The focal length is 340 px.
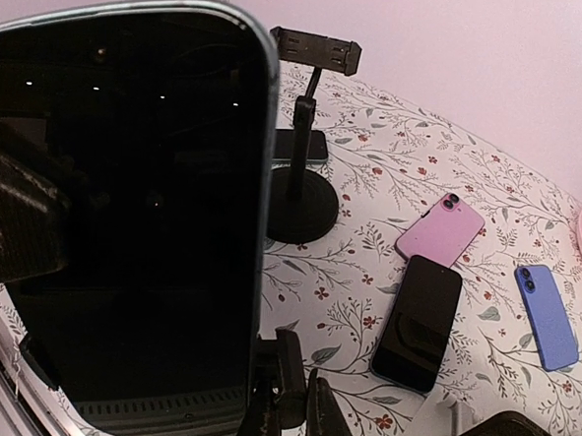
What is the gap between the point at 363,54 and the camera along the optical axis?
1.928 ft

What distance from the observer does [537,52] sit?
0.39 metres

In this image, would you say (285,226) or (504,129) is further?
(504,129)

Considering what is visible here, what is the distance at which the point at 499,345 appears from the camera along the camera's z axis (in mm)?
311

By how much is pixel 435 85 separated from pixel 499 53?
13.9 centimetres

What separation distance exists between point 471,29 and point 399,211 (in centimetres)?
34.0

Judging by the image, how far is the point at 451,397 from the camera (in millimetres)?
256

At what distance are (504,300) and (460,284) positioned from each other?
76 mm

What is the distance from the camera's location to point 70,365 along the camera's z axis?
7.9 cm

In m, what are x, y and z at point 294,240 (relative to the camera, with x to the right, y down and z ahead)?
(0.004, 0.025, 0.376)

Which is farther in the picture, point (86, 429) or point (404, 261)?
point (404, 261)

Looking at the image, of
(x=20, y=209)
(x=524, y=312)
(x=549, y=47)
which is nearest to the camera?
(x=20, y=209)

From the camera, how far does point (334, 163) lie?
46.7 centimetres

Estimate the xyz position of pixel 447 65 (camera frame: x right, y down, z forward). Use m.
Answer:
(0.275, -0.269, 0.505)

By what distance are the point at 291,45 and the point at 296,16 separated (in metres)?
0.45

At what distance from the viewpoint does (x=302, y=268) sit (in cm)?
36.0

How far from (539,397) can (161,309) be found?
414 mm

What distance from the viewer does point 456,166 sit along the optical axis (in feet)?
1.61

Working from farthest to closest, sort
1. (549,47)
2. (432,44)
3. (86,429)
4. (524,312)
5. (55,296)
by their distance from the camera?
(432,44), (549,47), (524,312), (86,429), (55,296)

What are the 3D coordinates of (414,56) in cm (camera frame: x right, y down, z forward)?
(22.3, -29.2, 53.2)

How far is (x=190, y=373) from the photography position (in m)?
0.08

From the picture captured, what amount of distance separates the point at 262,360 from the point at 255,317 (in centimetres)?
2.6

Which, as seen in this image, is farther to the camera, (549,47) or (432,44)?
(432,44)
